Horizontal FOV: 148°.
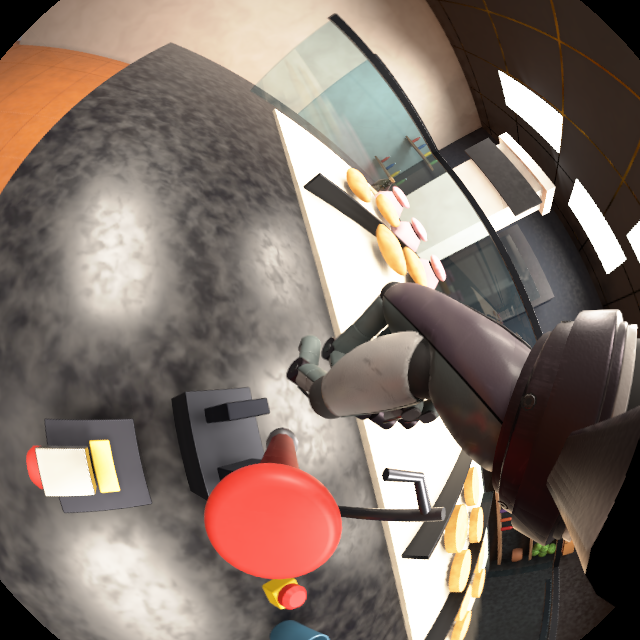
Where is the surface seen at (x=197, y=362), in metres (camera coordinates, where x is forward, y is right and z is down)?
(0.332, -0.180, 0.063)

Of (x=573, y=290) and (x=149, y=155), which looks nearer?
(x=149, y=155)

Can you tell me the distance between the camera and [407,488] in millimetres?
566

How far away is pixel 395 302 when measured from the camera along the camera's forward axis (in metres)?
0.11

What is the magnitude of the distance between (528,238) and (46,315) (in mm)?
5125

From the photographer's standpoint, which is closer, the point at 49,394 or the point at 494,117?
the point at 49,394

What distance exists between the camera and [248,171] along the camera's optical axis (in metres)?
0.62

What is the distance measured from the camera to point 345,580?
0.31m

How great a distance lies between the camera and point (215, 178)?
501mm

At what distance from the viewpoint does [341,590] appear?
0.29 m

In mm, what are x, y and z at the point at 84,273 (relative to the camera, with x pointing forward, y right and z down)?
(230, -327, -65)

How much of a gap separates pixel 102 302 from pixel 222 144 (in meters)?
0.60

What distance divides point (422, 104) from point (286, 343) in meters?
5.17

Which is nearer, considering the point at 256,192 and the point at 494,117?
the point at 256,192

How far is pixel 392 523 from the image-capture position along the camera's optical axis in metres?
0.46

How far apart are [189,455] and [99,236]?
1.119 feet

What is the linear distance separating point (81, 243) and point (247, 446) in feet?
1.23

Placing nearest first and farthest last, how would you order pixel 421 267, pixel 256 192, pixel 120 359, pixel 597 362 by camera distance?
pixel 597 362 < pixel 120 359 < pixel 256 192 < pixel 421 267

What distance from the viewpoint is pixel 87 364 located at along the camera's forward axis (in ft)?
0.68

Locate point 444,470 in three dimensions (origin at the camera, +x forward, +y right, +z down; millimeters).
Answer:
(806, 514, 621)

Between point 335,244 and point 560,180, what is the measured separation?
13.436ft

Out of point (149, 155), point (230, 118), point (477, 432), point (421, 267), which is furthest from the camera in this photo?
point (421, 267)

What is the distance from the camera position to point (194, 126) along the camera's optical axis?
504 mm
